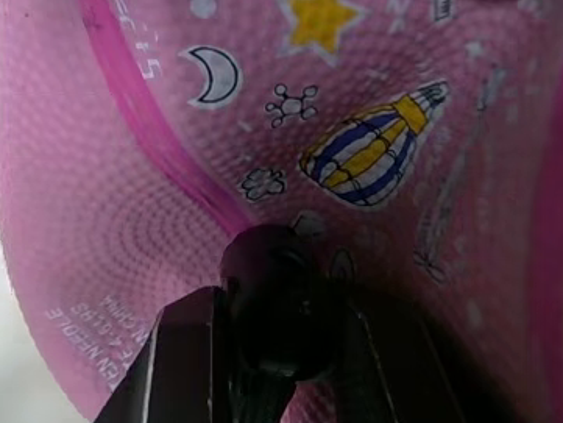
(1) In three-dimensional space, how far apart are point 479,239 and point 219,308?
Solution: roughly 0.034 meters
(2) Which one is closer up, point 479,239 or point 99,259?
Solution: Point 479,239 sits closer.
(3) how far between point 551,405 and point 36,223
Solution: Roughly 0.080 meters.
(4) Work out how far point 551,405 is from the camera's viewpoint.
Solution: Somewhere near 0.063 meters.
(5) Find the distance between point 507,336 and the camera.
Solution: Point 507,336 sits about 0.067 meters away.
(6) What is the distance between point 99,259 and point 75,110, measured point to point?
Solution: ~0.029 meters
